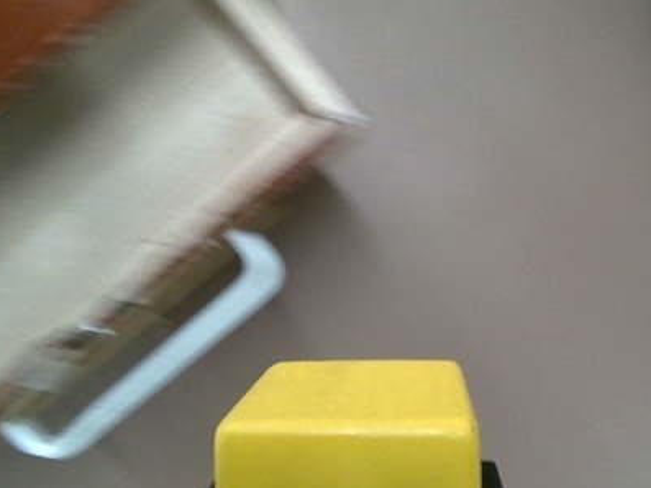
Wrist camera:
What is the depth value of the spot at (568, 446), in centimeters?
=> It's roughly 49.1 cm from the lens.
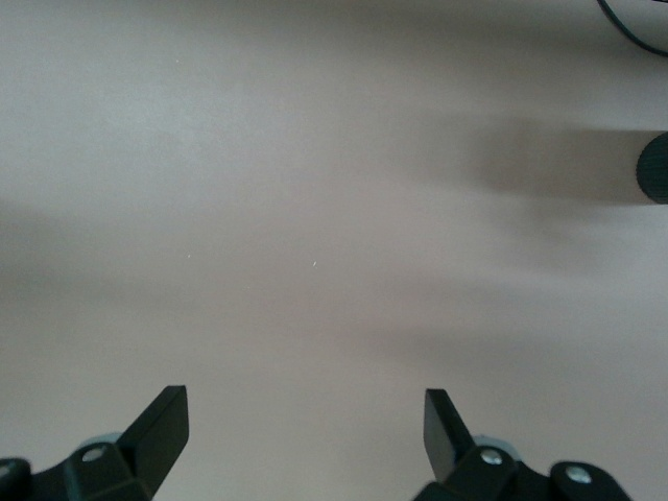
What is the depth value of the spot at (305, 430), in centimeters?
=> It's roughly 59.3 cm from the lens.
